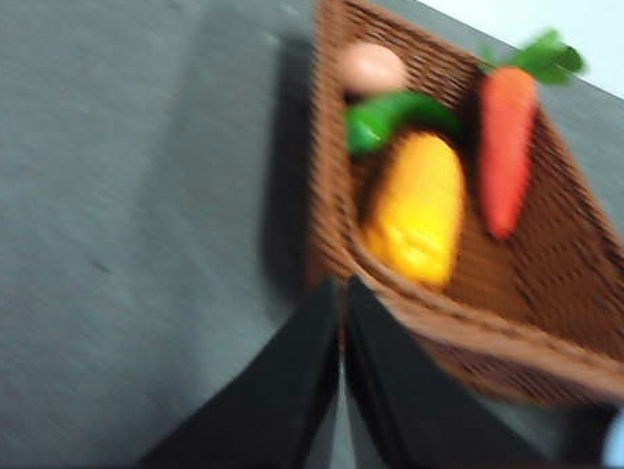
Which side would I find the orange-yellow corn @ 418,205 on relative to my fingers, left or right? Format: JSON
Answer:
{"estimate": "right"}
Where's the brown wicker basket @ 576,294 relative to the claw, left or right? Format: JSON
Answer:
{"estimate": "right"}
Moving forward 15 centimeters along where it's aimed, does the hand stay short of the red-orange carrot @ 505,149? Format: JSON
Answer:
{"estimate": true}
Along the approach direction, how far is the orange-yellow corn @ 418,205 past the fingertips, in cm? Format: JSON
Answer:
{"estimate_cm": 16.0}
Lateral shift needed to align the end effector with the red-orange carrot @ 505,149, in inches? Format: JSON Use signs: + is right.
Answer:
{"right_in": 4.4}
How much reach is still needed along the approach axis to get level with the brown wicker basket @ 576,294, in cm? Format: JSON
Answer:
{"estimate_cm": 19.0}
